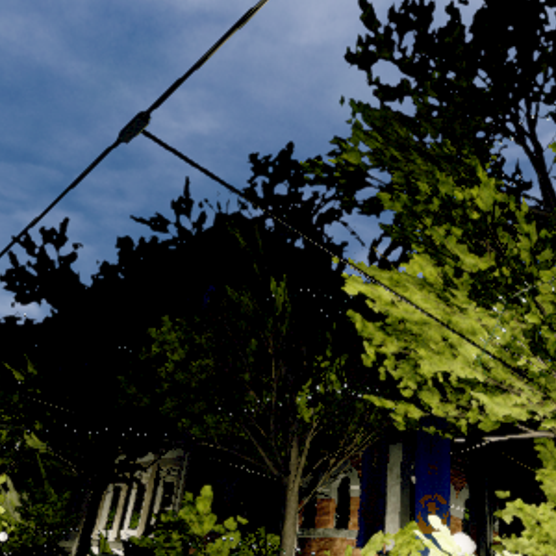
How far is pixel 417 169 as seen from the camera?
687 centimetres

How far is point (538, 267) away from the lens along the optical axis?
16.5ft

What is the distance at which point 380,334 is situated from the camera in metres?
7.29

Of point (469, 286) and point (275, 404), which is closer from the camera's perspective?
point (469, 286)

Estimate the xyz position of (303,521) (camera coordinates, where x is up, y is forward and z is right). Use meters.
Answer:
(-5.60, 13.33, 0.55)

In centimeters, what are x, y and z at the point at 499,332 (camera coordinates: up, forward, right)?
(-49, 528, 192)

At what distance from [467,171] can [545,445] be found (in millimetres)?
3262

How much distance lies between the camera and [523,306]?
5.02m

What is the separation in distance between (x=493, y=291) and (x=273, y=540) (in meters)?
7.69

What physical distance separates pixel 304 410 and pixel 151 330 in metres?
2.76

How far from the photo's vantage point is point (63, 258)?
1358 centimetres

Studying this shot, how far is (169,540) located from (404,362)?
439 cm

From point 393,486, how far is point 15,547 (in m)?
7.64

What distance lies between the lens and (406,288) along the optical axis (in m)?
5.84

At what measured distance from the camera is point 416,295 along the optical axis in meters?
5.90

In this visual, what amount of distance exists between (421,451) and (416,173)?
667 cm

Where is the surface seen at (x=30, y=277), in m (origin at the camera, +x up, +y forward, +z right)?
(-0.01, 15.03, -6.43)

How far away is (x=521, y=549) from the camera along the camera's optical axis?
228 inches

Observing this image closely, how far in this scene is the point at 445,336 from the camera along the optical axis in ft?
20.5
